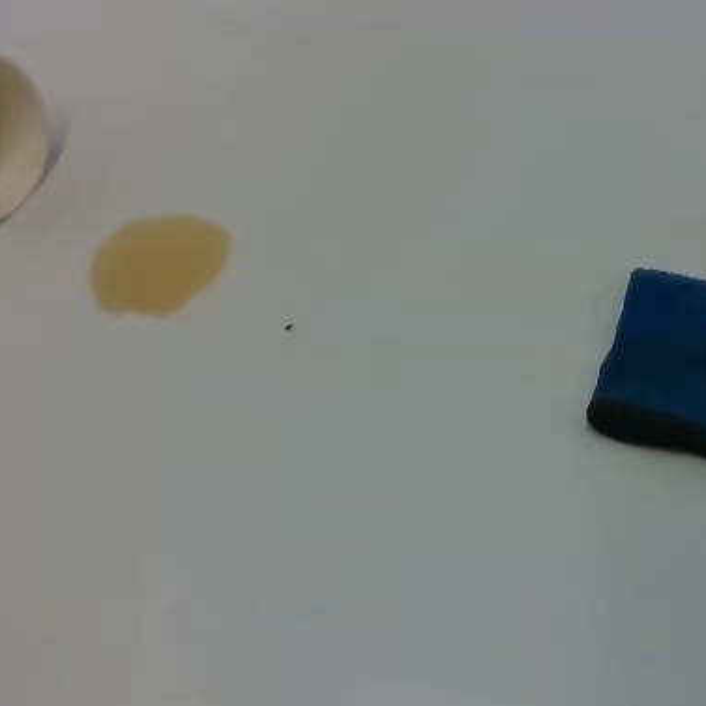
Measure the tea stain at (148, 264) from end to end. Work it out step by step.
Real span ~ 7.0 cm
Endpoints: (92, 264), (223, 264)
Span in the image = 223 - 92 = 131 px
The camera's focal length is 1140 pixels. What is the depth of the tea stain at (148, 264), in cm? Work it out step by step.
Distance from the camera = focal length * real span / span in the image = 1140 * 7.0 / 131 = 60.9 cm
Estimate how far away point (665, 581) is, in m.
0.52
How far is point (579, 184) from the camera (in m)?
0.66
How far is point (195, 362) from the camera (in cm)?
58.7
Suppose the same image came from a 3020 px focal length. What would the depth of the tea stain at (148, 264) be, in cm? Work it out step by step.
Distance from the camera = focal length * real span / span in the image = 3020 * 7.0 / 131 = 161.4 cm
